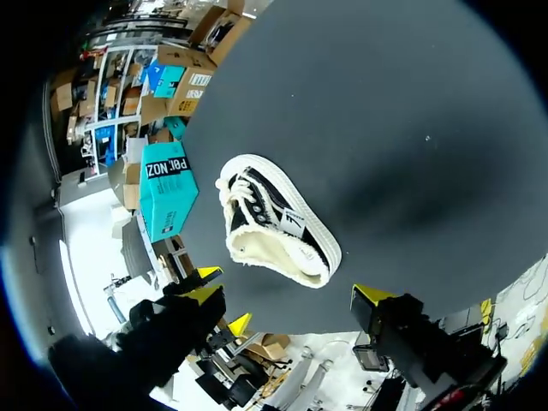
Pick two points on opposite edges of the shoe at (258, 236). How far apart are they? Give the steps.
Actual size ≈ 14.1 cm
Edges: (231, 257), (305, 201)
Apparent size = √((305 - 231)² + (257 - 201)²) = 93 px
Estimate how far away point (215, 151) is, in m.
0.394
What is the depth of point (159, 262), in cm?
132.3
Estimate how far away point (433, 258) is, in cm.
17.3
